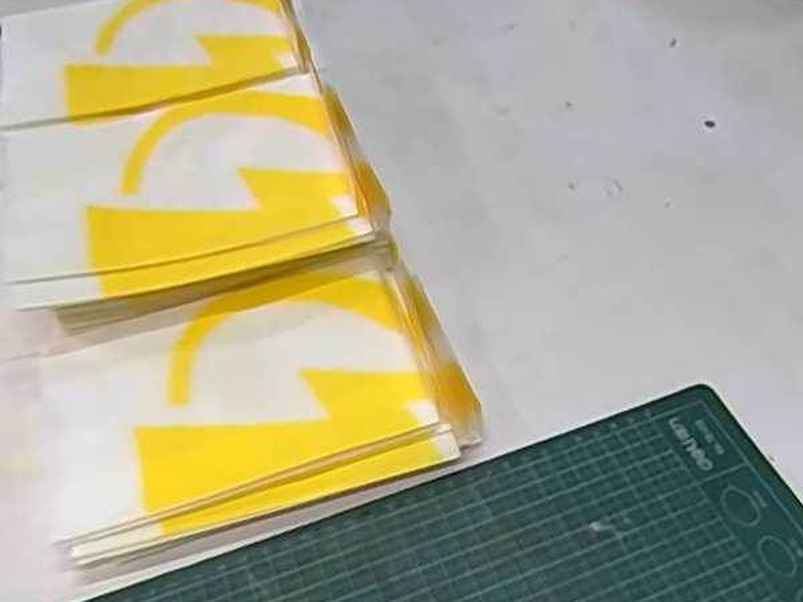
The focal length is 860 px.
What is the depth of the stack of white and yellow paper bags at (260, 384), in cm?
42.1
